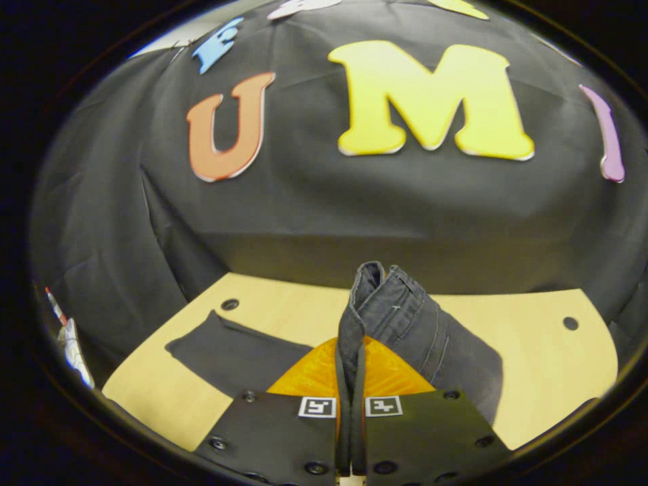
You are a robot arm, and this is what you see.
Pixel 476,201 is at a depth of 11.5 inches.
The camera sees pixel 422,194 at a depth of 12.8 inches.
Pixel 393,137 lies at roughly 12.0 inches from the camera.
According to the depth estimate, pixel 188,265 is 26.4 inches from the camera.
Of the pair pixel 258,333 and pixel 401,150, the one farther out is pixel 258,333.
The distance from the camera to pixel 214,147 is 17.5 inches.
